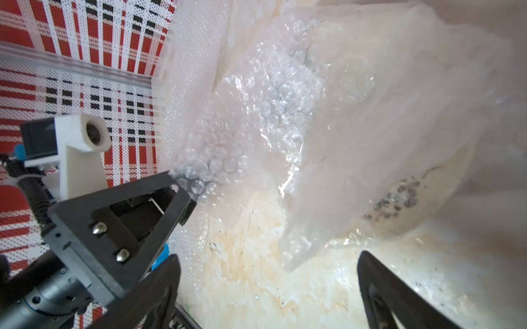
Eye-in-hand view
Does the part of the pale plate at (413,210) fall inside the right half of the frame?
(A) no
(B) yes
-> (B)
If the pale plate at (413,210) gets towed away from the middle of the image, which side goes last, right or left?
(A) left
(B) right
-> (A)
